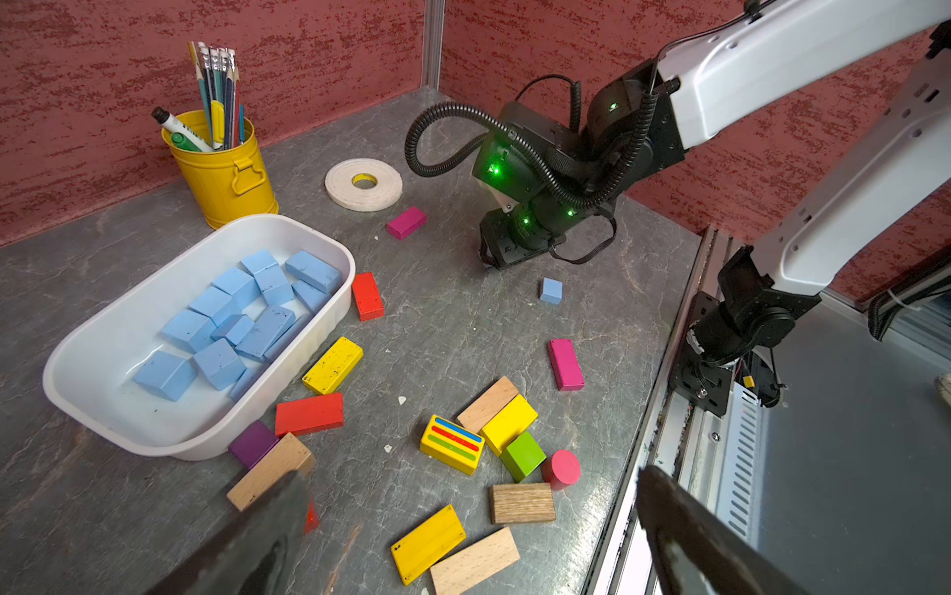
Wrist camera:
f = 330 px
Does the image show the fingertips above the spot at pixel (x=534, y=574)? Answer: yes
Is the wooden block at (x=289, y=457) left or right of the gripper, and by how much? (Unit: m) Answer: 0.159m to the left
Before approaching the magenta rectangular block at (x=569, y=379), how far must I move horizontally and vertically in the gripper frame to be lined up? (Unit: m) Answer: 0.118m to the right, 0.178m down
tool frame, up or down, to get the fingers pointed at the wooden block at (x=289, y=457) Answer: down
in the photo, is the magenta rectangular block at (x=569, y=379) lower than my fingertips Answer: no
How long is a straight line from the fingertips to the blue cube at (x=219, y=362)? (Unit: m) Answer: about 0.336m
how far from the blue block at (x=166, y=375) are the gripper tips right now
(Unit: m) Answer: about 0.357m
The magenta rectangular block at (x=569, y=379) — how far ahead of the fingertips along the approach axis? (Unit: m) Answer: about 0.252m
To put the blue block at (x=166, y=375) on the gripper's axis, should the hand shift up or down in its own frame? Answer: down
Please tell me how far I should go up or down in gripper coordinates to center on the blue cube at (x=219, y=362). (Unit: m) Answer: 0.114m down
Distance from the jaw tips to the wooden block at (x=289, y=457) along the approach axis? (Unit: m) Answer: about 0.138m
